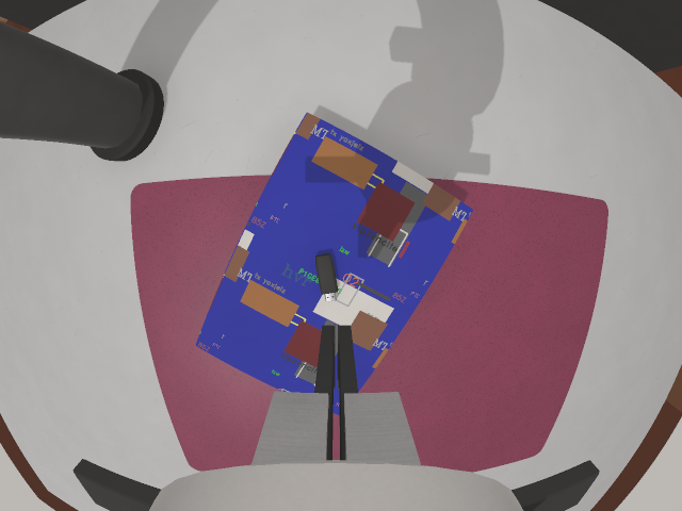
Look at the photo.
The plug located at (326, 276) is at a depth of 21 centimeters.
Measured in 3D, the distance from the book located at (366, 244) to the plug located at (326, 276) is 4 centimeters.
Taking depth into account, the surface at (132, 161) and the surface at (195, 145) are 7 centimeters apart.
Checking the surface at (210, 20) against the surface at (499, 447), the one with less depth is the surface at (210, 20).
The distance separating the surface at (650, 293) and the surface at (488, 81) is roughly 38 centimeters.
